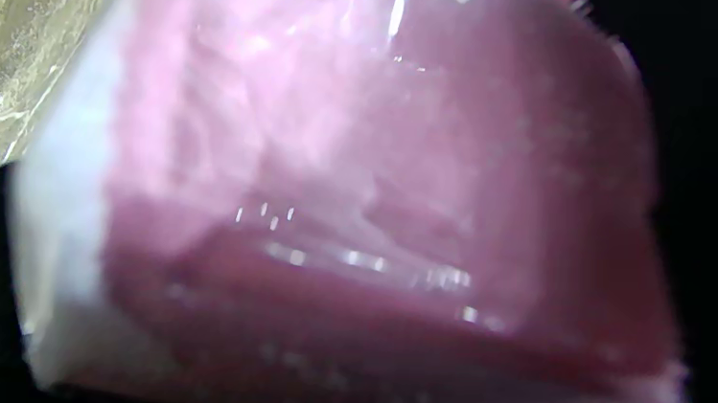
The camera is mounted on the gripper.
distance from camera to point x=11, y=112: 36.9 centimeters
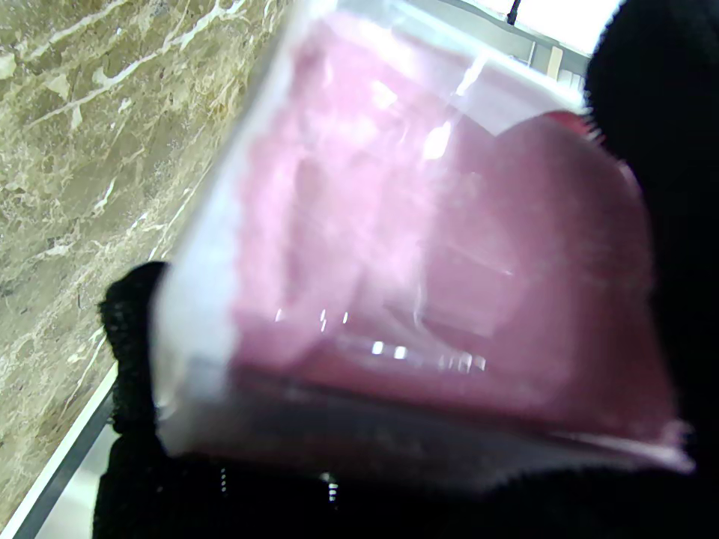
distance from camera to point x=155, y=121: 33.7 centimeters
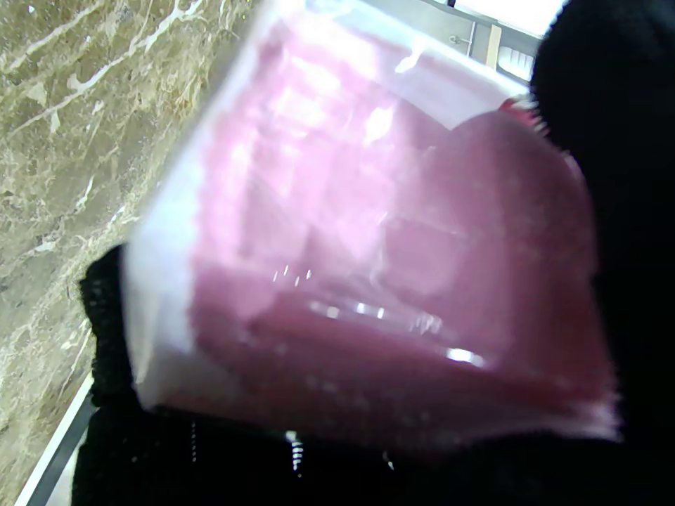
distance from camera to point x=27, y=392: 34.9 centimeters
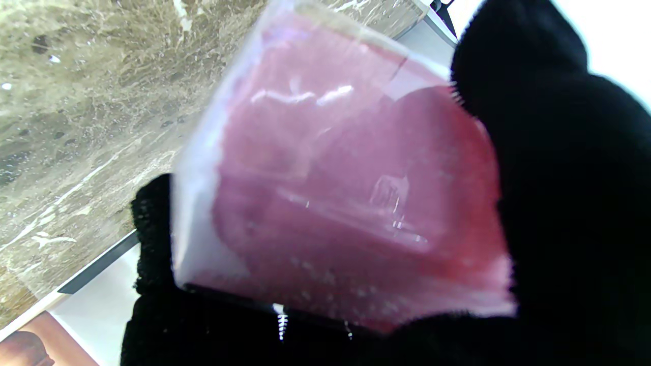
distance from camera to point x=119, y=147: 23.6 centimeters
